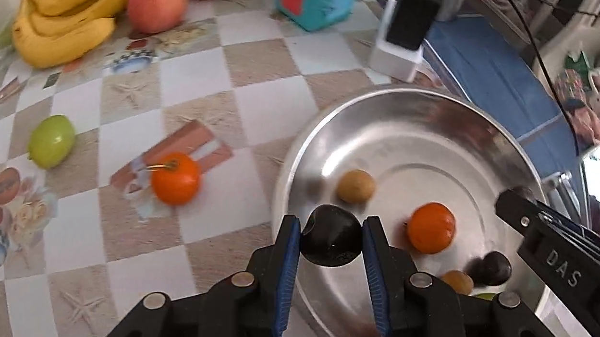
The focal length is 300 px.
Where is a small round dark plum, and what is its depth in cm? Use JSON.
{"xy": [331, 236], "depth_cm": 12.1}
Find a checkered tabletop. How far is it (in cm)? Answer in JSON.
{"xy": [251, 106], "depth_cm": 24.5}
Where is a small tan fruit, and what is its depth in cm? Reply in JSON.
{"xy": [357, 186], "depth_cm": 20.1}
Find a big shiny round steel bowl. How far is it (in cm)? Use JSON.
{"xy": [419, 108], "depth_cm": 25.0}
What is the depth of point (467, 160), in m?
0.253
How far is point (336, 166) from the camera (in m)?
0.224
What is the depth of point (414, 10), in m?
0.240
